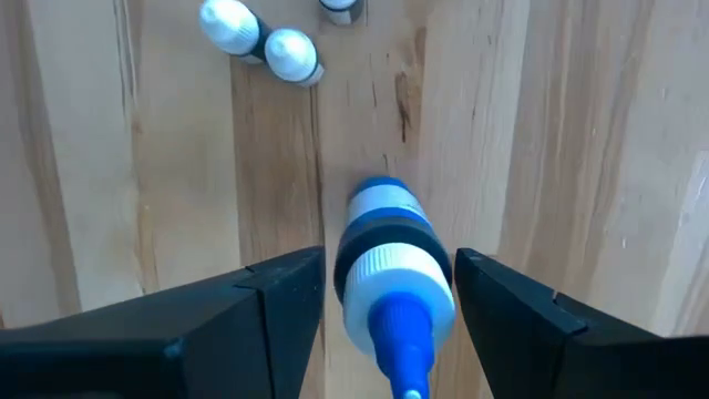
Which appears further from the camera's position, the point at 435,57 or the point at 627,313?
the point at 627,313

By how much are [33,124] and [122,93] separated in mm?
47

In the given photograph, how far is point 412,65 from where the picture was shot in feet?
0.53

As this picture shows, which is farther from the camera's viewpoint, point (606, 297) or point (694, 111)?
point (606, 297)

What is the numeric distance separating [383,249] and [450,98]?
0.337 feet

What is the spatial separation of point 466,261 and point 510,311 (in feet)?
0.07

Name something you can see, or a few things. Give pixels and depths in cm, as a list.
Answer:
- larger blue bottle (381, 276): 8.0 cm

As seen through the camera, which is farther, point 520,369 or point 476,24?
point 476,24

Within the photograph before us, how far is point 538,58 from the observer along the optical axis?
0.16 meters

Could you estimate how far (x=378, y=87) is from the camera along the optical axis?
16.3 cm

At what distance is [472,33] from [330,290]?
140 millimetres

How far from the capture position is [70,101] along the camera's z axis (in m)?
0.17

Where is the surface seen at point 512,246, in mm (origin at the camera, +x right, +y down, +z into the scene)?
(75, 23, 179)

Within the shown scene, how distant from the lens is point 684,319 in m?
0.19

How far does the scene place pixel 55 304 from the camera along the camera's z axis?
19.0 cm

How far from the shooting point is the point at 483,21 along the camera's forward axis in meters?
0.16

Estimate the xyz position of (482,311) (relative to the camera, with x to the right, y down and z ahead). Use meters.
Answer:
(0.029, 0.027, 0.087)

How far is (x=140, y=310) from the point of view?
0.05 meters
